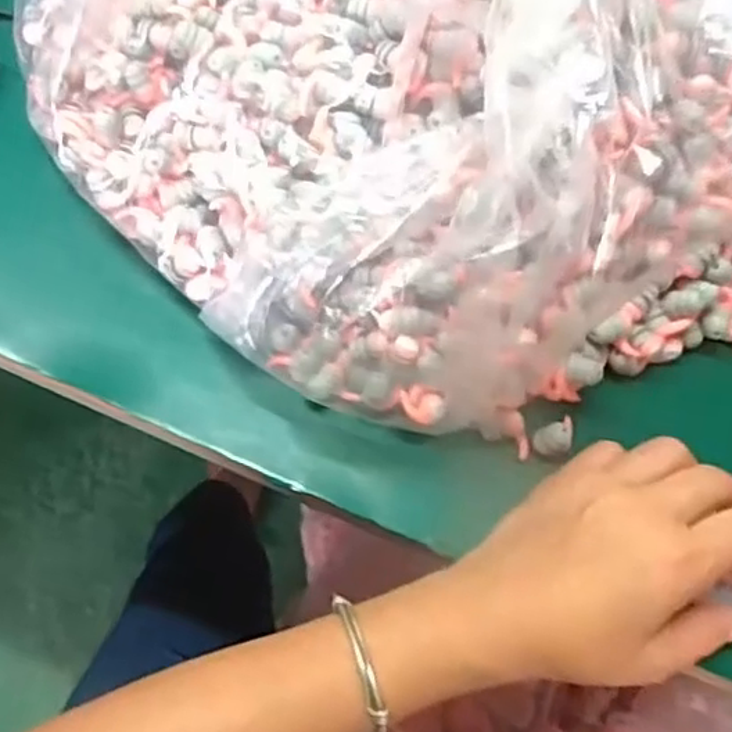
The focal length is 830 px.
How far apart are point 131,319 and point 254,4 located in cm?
16.1

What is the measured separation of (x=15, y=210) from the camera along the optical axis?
40.3 centimetres

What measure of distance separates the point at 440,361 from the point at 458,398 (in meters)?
0.018

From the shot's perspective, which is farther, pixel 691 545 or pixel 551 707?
pixel 551 707

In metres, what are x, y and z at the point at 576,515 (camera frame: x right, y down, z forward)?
(0.084, 0.061, 0.352)

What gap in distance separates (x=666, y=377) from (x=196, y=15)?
0.942 ft

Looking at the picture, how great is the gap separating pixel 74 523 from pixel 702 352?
0.831 m

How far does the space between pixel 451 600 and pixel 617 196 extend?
0.189 meters

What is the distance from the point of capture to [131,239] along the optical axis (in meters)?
0.391

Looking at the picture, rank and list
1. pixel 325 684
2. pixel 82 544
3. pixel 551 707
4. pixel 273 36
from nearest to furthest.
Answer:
pixel 325 684, pixel 273 36, pixel 551 707, pixel 82 544

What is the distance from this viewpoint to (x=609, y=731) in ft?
2.707

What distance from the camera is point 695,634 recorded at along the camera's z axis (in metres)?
0.358

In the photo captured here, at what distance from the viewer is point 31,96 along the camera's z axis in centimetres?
39.2

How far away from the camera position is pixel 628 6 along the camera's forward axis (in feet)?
1.014

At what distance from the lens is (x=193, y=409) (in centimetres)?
38.2

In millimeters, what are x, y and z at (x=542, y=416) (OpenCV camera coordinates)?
(81, 24, 407)

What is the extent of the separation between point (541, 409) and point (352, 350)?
95 millimetres

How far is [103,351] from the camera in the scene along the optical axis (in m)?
0.383

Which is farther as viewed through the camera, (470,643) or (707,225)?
(707,225)

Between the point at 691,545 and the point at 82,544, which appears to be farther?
the point at 82,544

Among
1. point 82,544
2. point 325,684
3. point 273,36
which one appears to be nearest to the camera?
point 325,684

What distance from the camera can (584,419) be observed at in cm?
42.1

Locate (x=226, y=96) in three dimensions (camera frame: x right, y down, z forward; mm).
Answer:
(-65, -125, 381)
